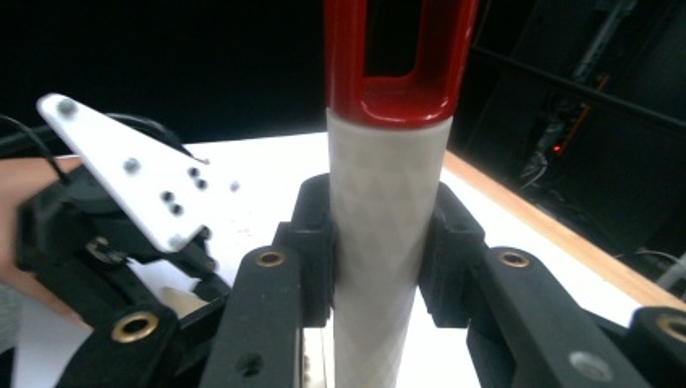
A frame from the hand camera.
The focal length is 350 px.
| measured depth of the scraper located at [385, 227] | 77mm. |
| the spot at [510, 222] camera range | 446mm. |
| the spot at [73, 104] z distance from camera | 120mm. |
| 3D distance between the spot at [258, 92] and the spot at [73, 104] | 1099mm. |
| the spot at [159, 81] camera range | 986mm. |
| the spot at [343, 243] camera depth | 84mm. |
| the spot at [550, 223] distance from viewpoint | 501mm. |
